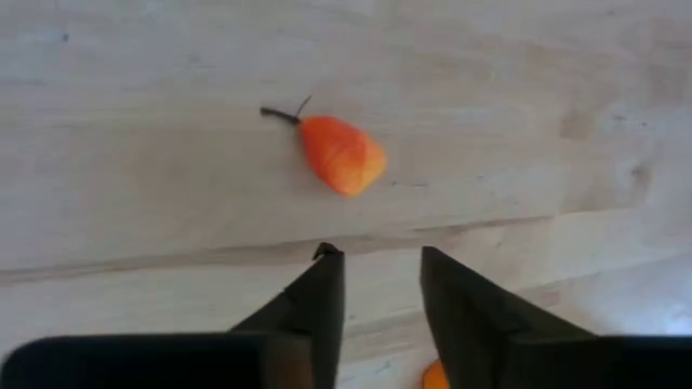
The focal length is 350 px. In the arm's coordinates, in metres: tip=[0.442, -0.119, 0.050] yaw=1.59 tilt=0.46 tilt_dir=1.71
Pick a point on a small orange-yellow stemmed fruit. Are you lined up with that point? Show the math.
Small orange-yellow stemmed fruit: at (340, 153)
Spot straight below the gripper: (322, 213)
Error right in the picture ~ -0.001 m
Error up in the picture ~ 0.029 m
Picture right, in the arm's axes = (cos(yaw), sin(yaw)) = (cos(1.59), sin(1.59)) = (-0.019, 1.000)
Picture up, in the arm's axes = (-sin(yaw), cos(yaw)) = (-1.000, -0.019)
Move = error right * picture right + error up * picture up = -0.001 * (-0.019, 1.000) + 0.029 * (-1.000, -0.019) = (-0.029, -0.002) m
Target = tip + move = (0.442, -0.119) + (-0.029, -0.002) = (0.413, -0.121) m
Distance to move = sqrt((-0.029)**2 + (-0.002)**2) = 0.029 m
Lined up (within 0.02 m)? 0.029 >= 0.02, so no
